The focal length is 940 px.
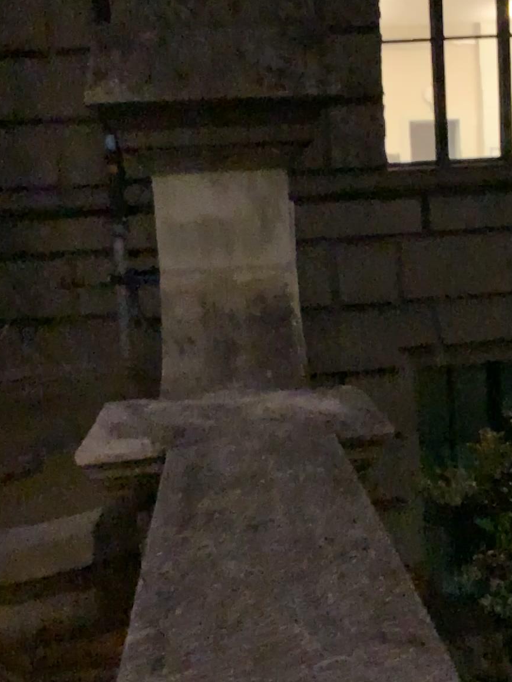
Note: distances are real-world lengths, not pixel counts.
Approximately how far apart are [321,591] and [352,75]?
194 cm

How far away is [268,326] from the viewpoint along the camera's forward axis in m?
2.72

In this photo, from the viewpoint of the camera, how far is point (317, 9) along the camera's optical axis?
2.88 m

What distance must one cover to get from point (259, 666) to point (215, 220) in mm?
2001

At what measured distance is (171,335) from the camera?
273 centimetres

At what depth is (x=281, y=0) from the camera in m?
3.00

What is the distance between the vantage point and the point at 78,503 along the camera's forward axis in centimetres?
239

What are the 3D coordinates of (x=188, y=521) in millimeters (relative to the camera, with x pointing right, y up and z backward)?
(-100, -271, -1437)

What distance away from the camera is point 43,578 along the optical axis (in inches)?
90.5

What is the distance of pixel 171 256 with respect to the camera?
2827 millimetres

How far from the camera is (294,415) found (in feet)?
6.51

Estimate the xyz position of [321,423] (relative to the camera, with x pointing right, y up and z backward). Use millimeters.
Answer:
(133, -168, -1914)

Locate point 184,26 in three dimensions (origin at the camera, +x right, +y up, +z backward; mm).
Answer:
(-224, 988, -2958)

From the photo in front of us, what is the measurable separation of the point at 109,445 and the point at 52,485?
50 cm

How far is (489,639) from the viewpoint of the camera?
8.42 feet

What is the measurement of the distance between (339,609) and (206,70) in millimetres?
2026
